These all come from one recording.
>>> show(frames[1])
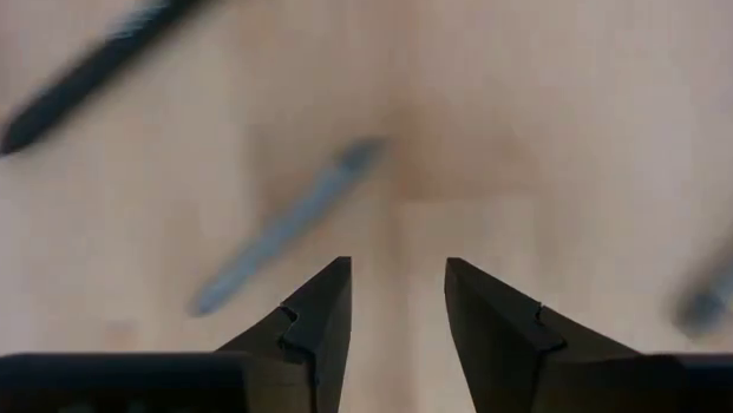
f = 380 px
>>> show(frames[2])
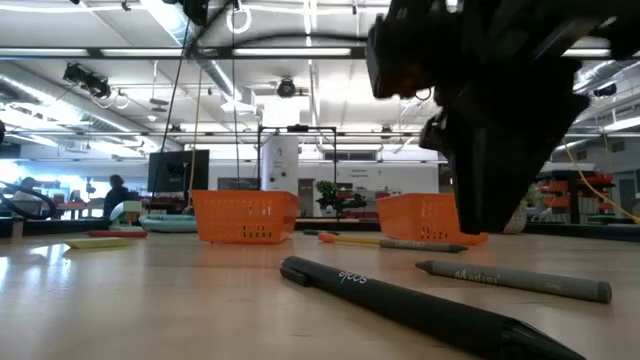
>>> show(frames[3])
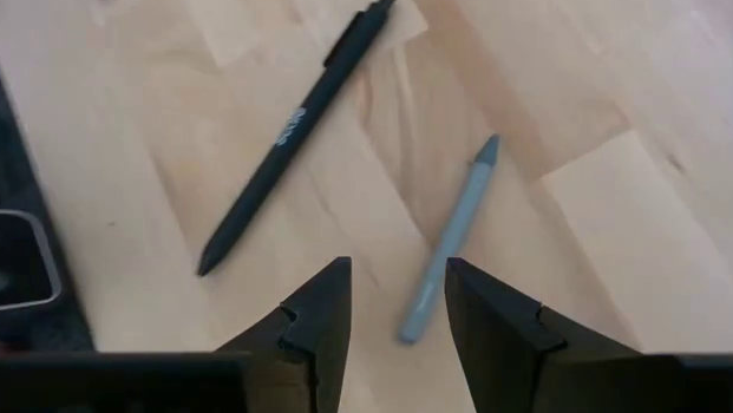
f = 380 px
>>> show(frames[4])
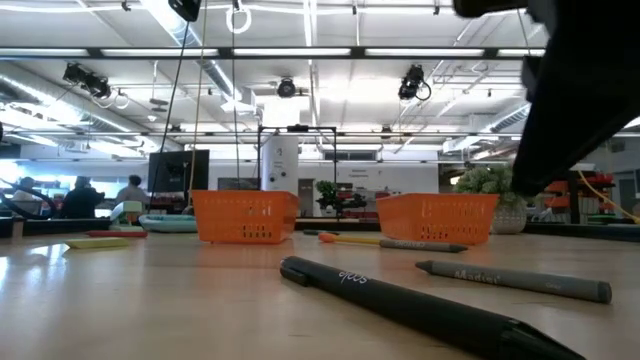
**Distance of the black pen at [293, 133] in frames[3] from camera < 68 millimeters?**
no

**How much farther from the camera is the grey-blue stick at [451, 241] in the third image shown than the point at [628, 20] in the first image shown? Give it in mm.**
35 millimeters

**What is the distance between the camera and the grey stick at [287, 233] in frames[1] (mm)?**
129 millimeters

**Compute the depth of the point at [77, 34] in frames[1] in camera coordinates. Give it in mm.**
127 millimeters

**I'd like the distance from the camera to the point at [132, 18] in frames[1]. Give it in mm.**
120 millimeters

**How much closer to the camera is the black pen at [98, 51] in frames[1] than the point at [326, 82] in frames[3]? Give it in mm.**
39 millimeters

